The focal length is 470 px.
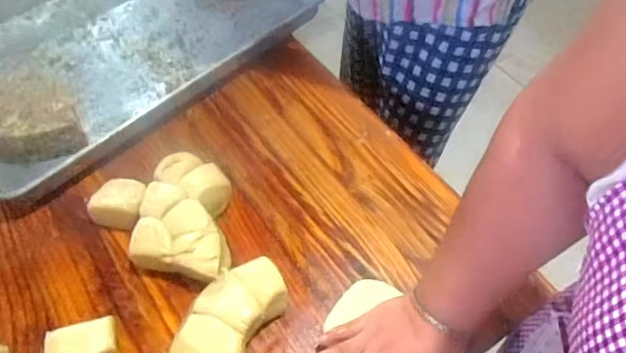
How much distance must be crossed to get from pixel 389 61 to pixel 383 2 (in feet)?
0.380

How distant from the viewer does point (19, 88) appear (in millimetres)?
670

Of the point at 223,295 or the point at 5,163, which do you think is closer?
the point at 223,295

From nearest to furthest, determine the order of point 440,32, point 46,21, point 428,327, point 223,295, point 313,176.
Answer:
1. point 428,327
2. point 223,295
3. point 313,176
4. point 440,32
5. point 46,21

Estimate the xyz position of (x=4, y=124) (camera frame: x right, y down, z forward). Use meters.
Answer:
(-0.406, -0.069, 0.625)

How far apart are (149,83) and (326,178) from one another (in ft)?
1.094

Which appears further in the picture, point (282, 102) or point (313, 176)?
point (282, 102)

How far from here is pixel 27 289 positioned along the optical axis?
0.552 metres

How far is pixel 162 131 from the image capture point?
26.65 inches

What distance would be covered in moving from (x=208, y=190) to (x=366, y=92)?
0.538 meters

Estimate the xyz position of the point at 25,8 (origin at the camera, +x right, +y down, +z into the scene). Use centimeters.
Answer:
(-50.6, -29.4, 83.3)

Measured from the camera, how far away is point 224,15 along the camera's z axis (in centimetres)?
85.3

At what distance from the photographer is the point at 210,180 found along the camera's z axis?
1.931ft

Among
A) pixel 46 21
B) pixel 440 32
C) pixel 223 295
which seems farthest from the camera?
pixel 46 21

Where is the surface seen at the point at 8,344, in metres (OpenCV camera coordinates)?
(-0.327, 0.180, 0.509)

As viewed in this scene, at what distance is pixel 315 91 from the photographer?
749mm

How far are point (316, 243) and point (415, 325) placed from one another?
168mm

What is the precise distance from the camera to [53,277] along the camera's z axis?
56.1 cm

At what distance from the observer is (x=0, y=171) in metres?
0.648

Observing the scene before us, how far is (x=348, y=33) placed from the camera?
0.975 metres

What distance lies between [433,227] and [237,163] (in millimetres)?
276

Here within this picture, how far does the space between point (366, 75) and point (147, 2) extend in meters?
0.446

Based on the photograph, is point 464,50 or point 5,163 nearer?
point 5,163
